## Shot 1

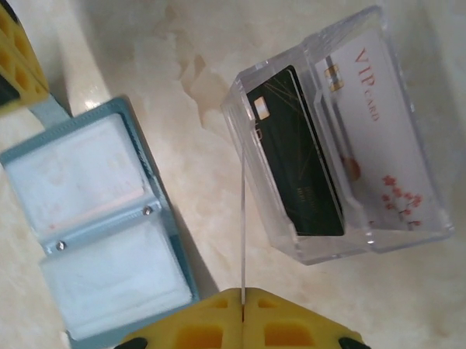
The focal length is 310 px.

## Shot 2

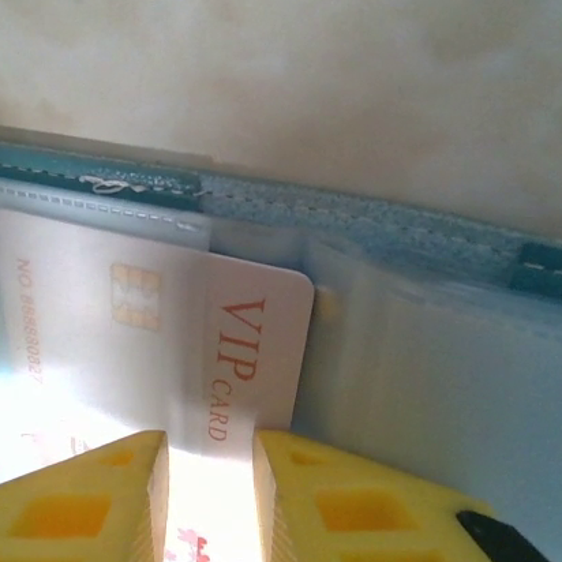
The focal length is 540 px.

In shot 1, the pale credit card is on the right.
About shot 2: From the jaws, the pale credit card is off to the left as seen in the photo.
